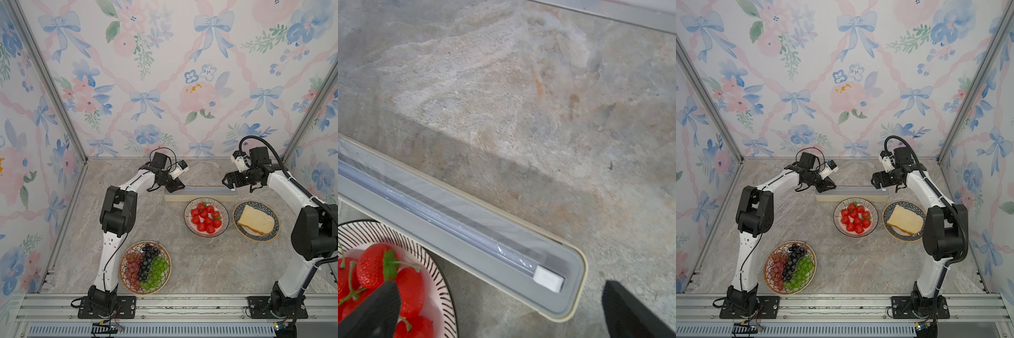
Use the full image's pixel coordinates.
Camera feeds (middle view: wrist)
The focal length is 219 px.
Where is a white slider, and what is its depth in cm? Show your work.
Pixel: (549, 278)
Edge pixels: (535, 272), (561, 286)
Size in pixels = √((561 - 535)² + (286 - 272)²) = 30 px
Real size ≈ 2.1 cm
Depth = focal length × real size / size in pixels = 219 × 2.1 / 30 = 15.3 cm
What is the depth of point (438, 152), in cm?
26.7
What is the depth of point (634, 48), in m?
0.25
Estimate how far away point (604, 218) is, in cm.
22.7
